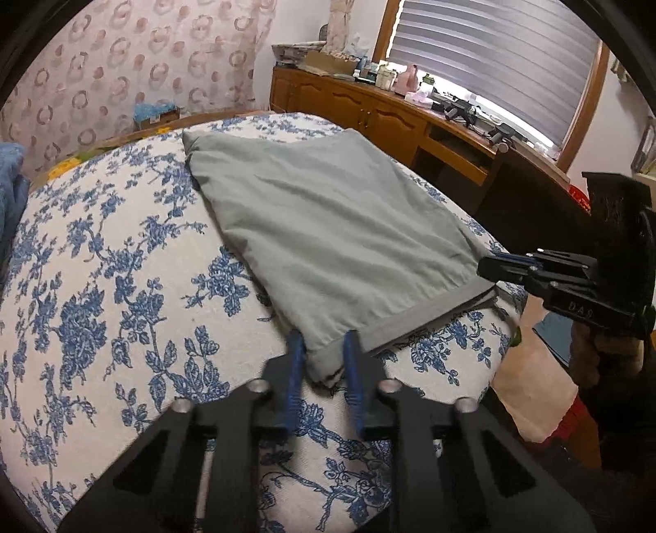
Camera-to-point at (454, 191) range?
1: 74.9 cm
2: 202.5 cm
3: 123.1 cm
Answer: 3: 123.1 cm
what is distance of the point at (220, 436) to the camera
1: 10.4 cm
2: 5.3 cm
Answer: 2: 5.3 cm
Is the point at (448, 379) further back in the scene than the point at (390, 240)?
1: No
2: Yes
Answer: 1: No
